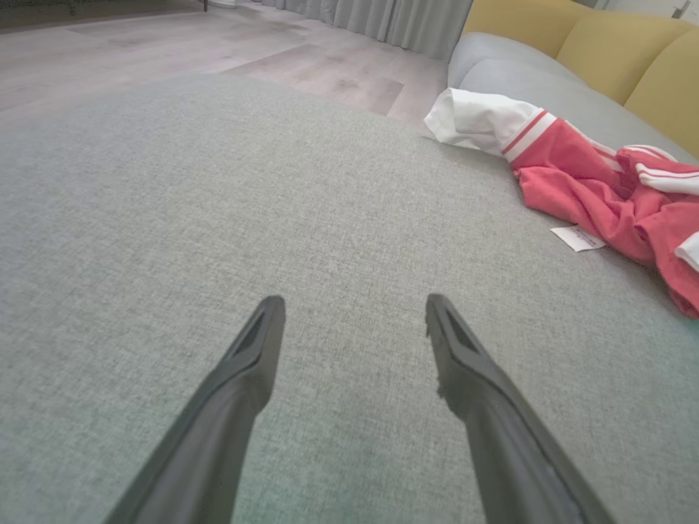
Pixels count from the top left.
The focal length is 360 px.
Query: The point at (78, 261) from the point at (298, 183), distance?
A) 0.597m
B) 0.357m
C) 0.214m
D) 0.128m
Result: D)
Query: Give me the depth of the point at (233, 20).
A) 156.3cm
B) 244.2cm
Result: B)
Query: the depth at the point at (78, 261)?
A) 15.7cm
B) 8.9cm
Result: A)
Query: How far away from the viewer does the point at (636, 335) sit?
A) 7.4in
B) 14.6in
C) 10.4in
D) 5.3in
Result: A)
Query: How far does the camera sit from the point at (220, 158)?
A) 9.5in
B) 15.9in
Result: A)
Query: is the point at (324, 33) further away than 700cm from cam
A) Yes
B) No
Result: B)
